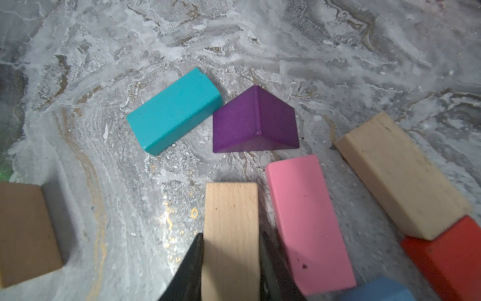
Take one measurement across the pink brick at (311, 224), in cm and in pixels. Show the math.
Real size ≈ 2.9 cm
Edges: (279, 235), (336, 217)
Size in pixels = √((336 - 279)² + (235 - 217)²) = 60 px
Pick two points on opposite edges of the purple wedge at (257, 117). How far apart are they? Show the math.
Real size ≈ 5.5 cm
Edges: (212, 120), (295, 116)
Size in pixels = √((295 - 212)² + (120 - 116)²) = 83 px
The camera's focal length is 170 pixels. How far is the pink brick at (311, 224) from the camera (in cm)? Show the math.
Distance = focal length · real size / size in pixels = 170 · 2.9 / 60 = 8.2 cm
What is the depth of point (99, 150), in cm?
11.8
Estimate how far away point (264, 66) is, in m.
0.13
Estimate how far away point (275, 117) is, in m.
0.10
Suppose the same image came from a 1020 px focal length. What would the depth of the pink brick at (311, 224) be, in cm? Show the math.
Distance = focal length · real size / size in pixels = 1020 · 2.9 / 60 = 49.3 cm
